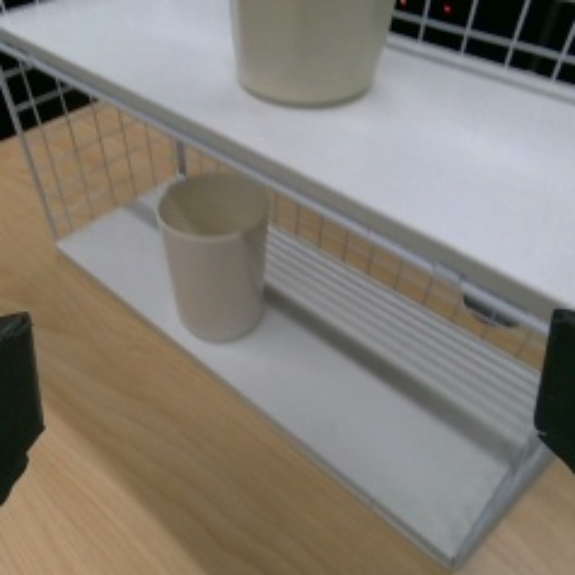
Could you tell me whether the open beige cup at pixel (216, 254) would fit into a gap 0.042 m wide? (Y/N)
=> N.
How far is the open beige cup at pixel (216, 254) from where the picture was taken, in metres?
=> About 0.318 m.
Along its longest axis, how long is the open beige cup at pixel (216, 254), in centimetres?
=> About 11.9 cm.
